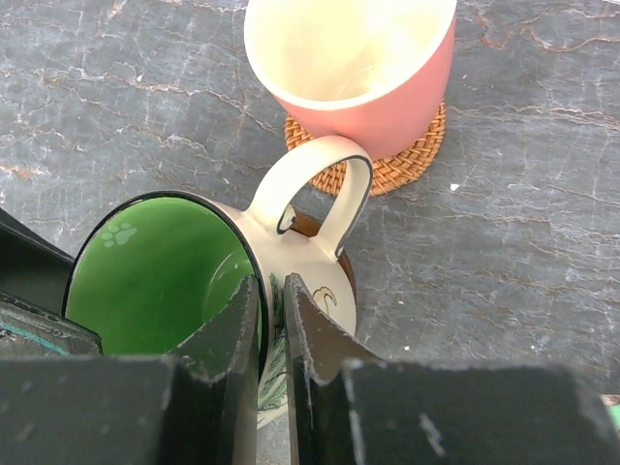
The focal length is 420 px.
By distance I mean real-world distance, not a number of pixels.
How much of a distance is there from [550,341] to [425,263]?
7.3 cm

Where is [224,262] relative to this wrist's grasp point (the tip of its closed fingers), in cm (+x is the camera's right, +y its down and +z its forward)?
(-3.1, -0.3, 6.2)

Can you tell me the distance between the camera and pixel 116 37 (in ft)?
1.115

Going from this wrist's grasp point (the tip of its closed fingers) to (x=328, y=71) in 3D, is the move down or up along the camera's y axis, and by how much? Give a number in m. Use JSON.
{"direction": "up", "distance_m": 0.107}

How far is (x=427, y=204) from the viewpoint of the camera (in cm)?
25.1

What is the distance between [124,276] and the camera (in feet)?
0.612

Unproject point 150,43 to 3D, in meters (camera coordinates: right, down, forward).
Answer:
(-0.129, -0.153, 0.328)

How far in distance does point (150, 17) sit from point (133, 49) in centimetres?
2.9

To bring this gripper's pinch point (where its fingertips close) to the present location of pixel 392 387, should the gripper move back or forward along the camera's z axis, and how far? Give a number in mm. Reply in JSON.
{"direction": "back", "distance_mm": 116}

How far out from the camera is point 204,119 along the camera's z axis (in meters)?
0.304

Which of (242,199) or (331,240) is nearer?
(331,240)

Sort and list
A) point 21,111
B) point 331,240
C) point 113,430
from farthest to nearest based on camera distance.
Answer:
point 21,111
point 331,240
point 113,430

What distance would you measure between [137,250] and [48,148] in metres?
0.236

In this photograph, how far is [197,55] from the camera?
1.028 ft

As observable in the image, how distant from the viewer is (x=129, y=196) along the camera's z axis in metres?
0.316

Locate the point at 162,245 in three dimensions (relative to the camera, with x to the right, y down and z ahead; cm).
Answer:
(-7.0, 0.6, 19.2)

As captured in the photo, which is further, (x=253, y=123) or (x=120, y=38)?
(x=120, y=38)

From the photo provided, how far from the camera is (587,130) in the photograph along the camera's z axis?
0.763 feet

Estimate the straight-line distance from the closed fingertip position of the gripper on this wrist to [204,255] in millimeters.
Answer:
71

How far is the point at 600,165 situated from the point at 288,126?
17.6 centimetres

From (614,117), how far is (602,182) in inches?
1.38

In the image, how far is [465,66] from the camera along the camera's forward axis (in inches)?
10.04

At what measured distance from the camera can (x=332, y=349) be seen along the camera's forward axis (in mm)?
82

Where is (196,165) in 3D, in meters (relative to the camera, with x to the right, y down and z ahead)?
(-0.084, -0.049, 0.301)

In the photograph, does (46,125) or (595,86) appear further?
(46,125)

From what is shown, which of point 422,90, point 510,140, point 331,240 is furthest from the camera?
point 510,140

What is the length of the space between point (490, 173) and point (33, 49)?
40.5 centimetres
